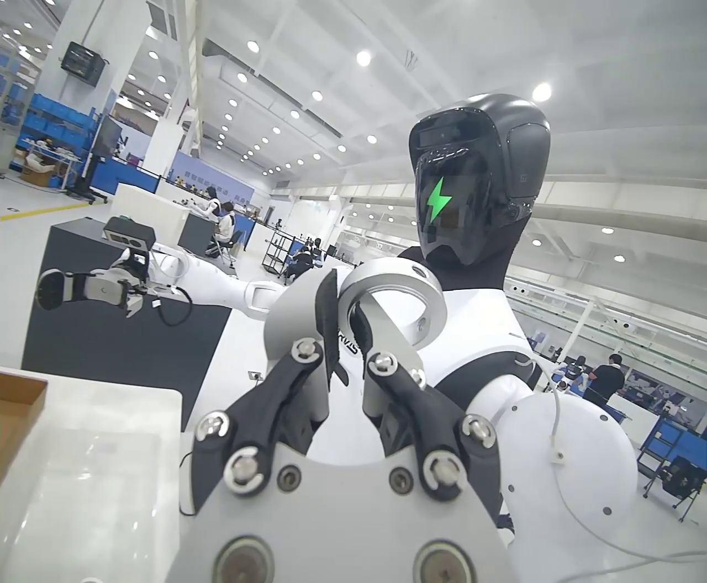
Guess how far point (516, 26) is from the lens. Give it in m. 3.21 meters.
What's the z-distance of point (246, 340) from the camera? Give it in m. 2.90 meters.
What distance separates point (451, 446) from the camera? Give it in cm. 6 centimeters.
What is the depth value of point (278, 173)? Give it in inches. 309 inches.
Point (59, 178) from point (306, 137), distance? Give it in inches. 225 inches.
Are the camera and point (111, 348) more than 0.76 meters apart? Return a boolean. True
